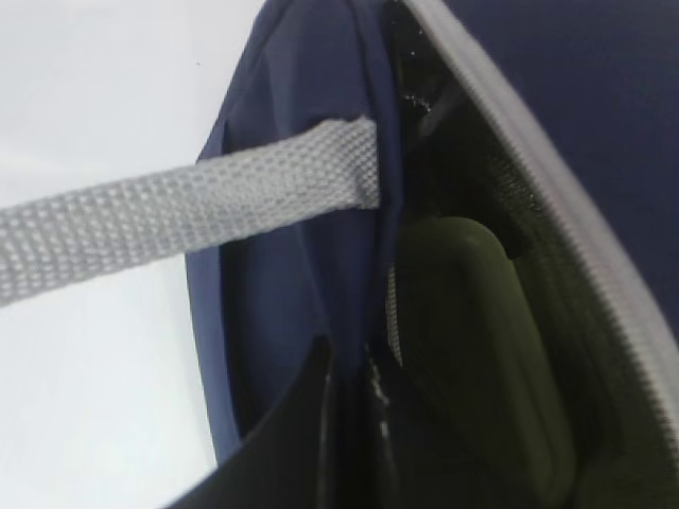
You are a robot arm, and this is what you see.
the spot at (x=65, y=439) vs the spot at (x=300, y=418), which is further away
The spot at (x=65, y=439).
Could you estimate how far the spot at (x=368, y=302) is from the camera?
10.8cm.
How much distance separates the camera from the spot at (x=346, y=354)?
10.7cm.
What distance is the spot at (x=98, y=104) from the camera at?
31.7cm.
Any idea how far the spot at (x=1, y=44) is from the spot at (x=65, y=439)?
23.6cm.
